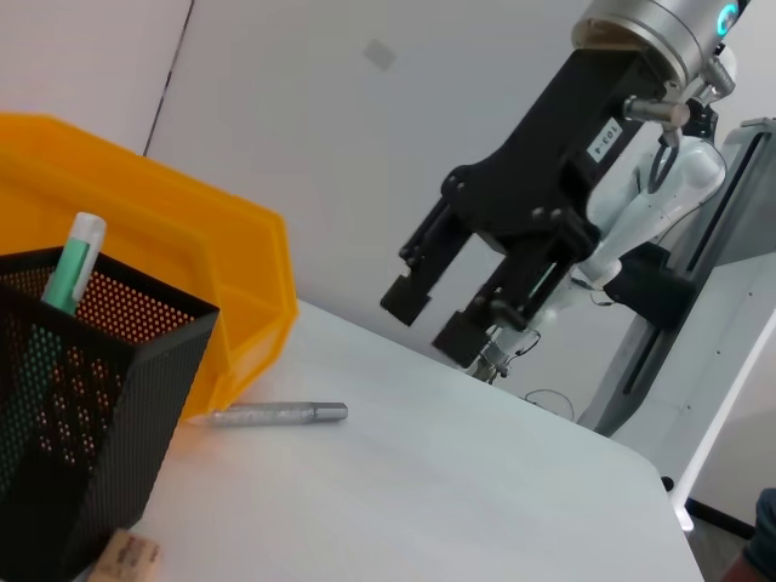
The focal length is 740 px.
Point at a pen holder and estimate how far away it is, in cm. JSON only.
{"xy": [95, 382], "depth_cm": 25.8}
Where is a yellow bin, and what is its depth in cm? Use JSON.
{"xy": [206, 241], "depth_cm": 37.4}
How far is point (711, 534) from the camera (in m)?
2.70
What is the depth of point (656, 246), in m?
1.91
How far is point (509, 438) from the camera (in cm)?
62.5
